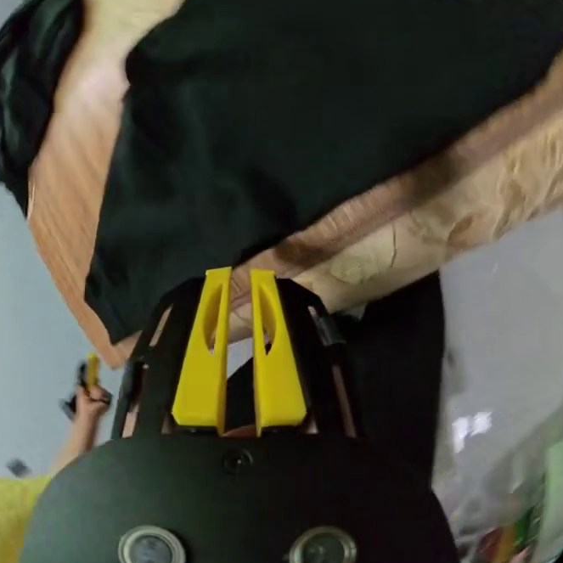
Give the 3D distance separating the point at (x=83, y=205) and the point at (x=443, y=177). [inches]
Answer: Roughly 22.3 inches
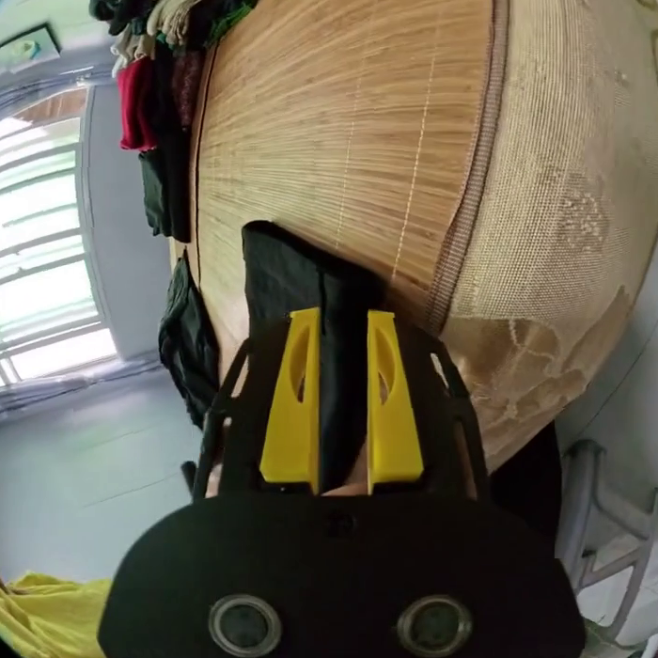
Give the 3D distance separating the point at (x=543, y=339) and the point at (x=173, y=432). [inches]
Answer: Roughly 105.6 inches
